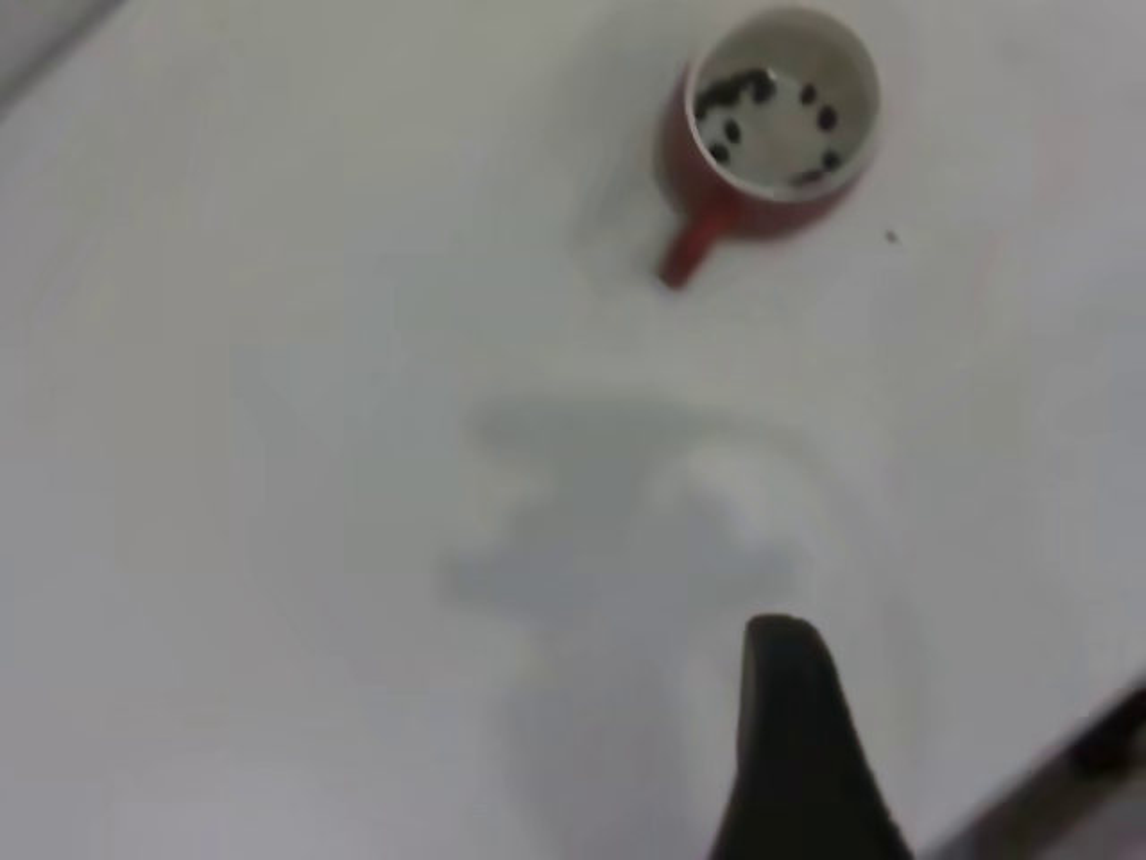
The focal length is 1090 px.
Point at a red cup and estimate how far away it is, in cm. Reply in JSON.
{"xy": [774, 111], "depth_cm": 50.6}
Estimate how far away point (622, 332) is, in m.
0.519
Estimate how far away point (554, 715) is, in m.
0.521
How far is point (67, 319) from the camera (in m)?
0.522
